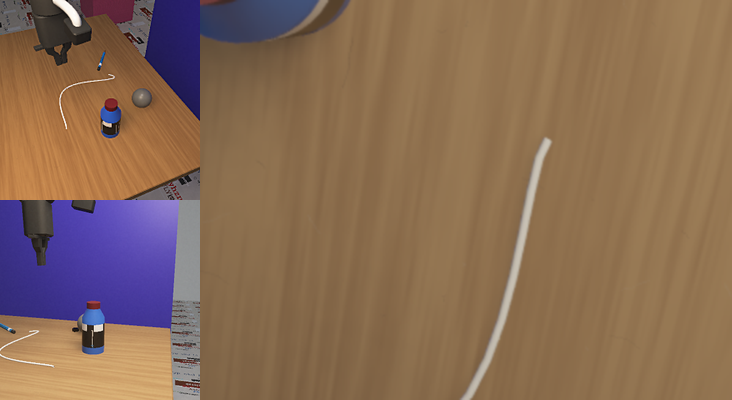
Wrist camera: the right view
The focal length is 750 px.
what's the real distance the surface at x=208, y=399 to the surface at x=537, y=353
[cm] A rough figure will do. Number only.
14
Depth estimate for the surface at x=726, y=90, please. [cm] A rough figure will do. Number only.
29
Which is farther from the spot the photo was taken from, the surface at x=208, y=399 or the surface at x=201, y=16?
surface at x=208, y=399
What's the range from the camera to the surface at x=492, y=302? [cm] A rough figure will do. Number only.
31
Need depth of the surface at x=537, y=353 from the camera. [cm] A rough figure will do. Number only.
32
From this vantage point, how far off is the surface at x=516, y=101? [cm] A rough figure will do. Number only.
29
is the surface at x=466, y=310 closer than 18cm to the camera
no
